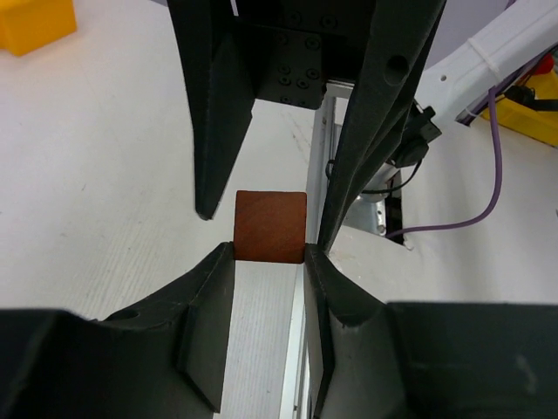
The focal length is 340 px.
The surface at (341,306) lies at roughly 7.7 centimetres from the camera.
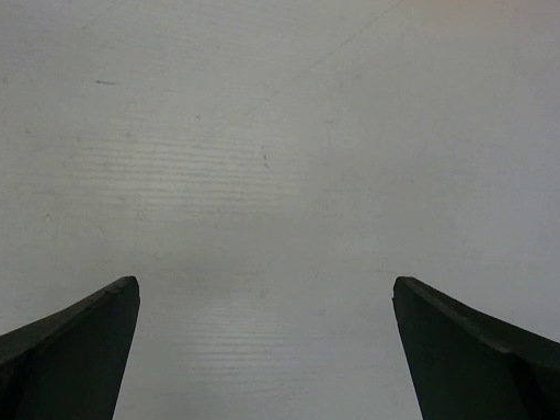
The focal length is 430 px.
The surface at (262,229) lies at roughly 24.8 centimetres from the camera.
